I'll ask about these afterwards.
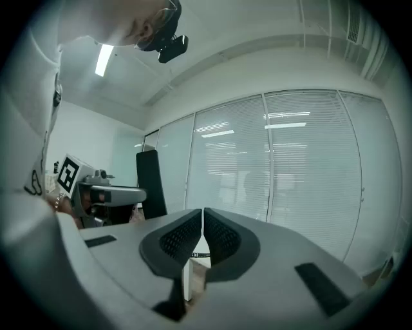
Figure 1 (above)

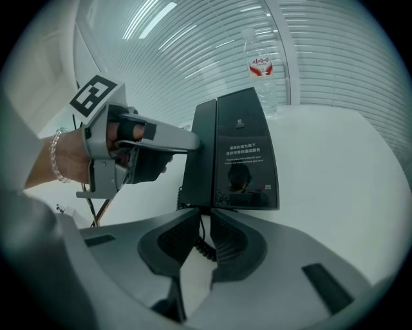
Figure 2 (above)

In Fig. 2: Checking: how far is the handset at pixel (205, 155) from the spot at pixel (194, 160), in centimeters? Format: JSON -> {"estimate_cm": 1.8}
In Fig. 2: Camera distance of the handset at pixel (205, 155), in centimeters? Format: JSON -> {"estimate_cm": 13.6}
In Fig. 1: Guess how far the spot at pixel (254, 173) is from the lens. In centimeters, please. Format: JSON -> {"estimate_cm": 97.0}
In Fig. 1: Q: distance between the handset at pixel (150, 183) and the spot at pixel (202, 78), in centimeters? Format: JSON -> {"estimate_cm": 235.0}
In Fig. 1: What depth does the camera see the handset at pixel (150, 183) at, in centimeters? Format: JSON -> {"estimate_cm": 17.6}
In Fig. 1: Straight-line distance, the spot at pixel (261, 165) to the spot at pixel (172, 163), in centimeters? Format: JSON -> {"estimate_cm": 138.4}
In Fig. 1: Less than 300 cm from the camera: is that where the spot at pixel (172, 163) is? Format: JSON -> {"estimate": true}
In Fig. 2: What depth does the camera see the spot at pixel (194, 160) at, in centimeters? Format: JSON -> {"estimate_cm": 14.1}
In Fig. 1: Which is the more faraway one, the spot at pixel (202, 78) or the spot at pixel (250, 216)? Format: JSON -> {"estimate": "spot at pixel (202, 78)"}
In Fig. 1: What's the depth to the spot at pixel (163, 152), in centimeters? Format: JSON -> {"estimate_cm": 188.3}
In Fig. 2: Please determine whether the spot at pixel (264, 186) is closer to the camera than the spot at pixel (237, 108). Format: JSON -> {"estimate": true}
